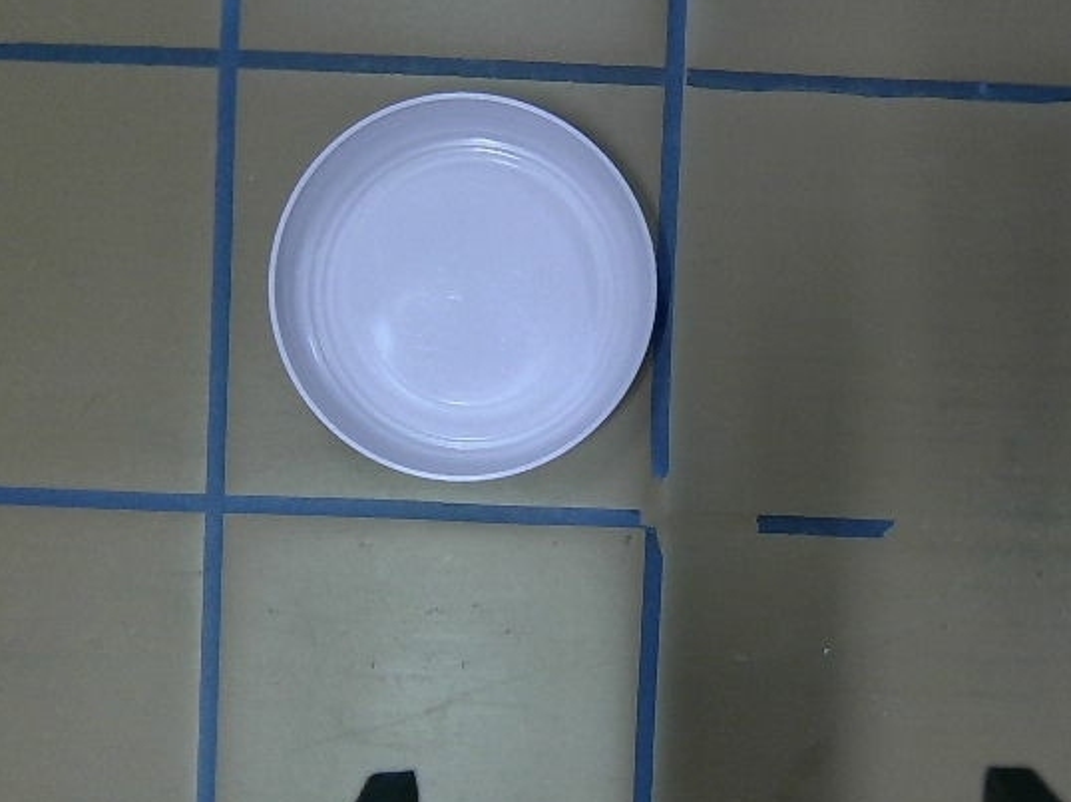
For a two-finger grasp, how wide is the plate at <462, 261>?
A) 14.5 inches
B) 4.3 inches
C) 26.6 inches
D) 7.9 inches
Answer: D
